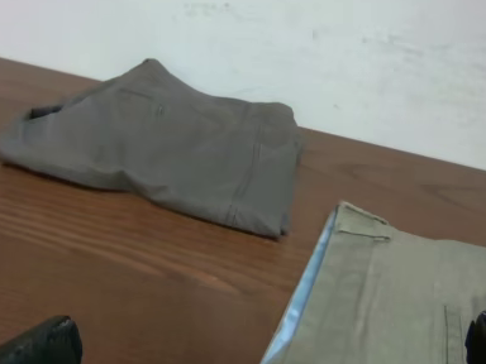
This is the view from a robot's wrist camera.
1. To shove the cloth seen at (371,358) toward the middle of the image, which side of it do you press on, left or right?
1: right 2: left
1
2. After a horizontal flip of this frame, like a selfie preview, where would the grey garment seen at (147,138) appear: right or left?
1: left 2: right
2
